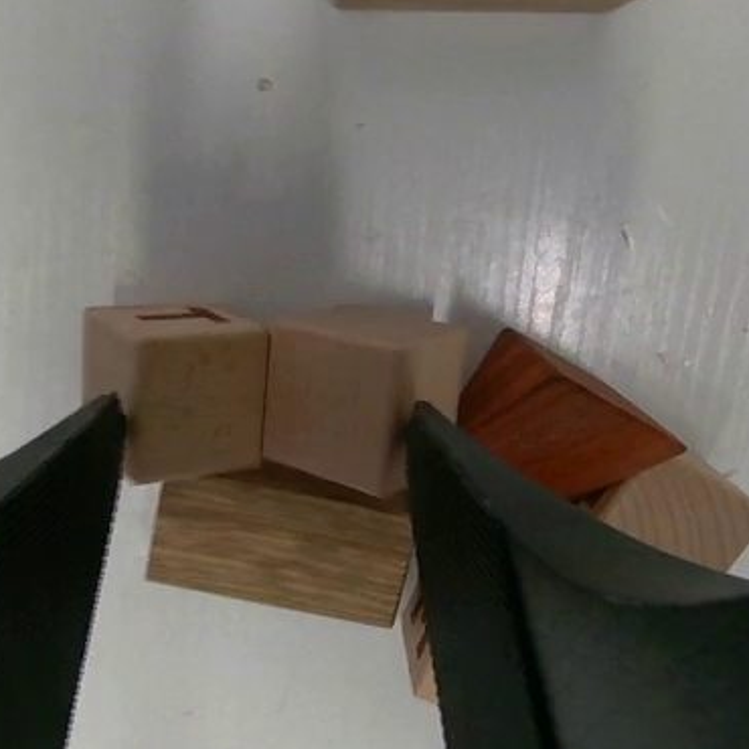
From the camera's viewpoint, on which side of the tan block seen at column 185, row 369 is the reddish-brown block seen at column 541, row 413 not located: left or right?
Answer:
left
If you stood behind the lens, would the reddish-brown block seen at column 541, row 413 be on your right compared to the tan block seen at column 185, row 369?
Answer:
yes
